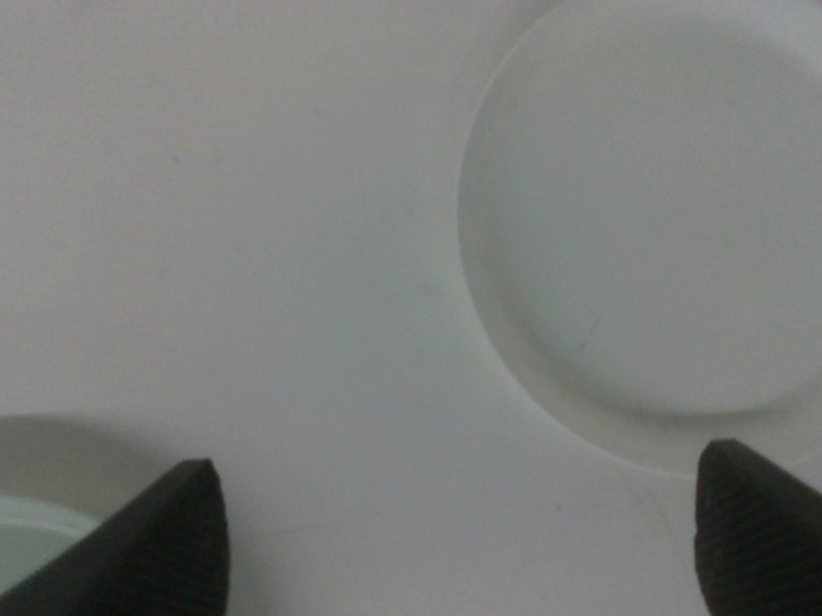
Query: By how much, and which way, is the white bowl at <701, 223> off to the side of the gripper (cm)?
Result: 9.4 to the right
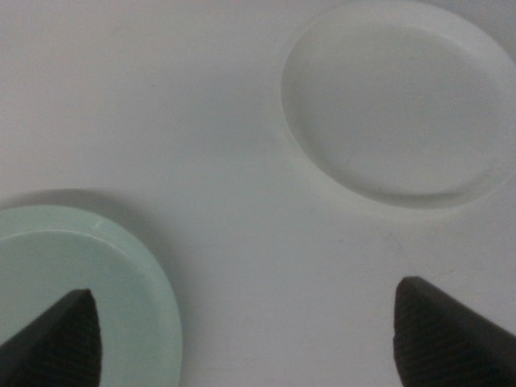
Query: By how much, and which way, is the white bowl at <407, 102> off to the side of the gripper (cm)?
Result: 13.2 to the right
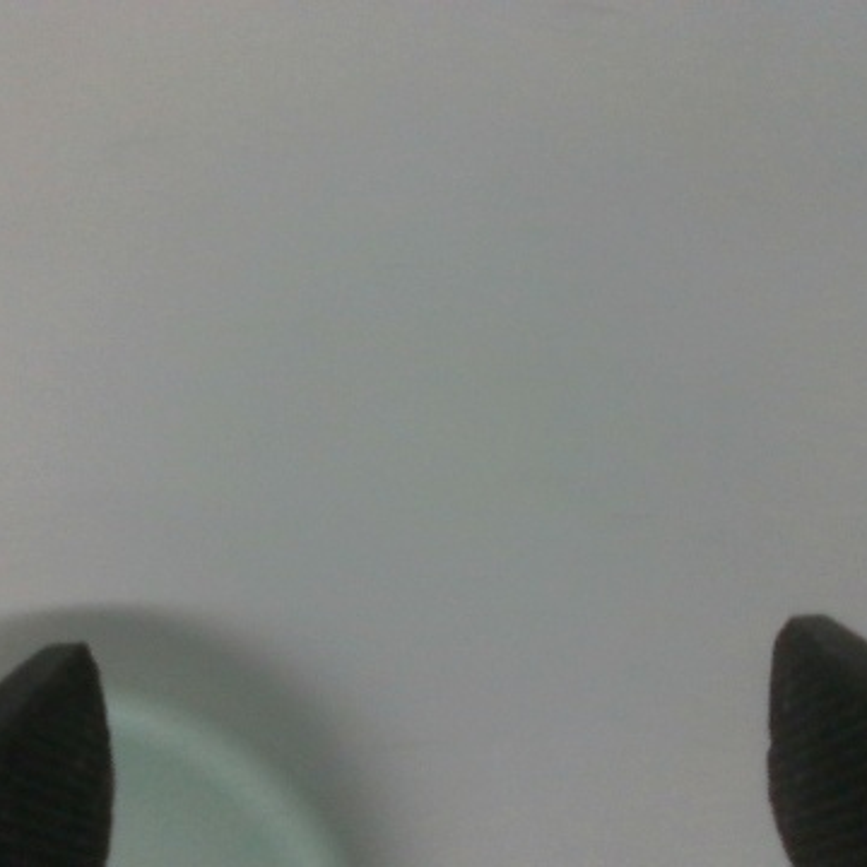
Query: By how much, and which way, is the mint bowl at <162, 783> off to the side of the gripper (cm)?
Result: 7.9 to the left
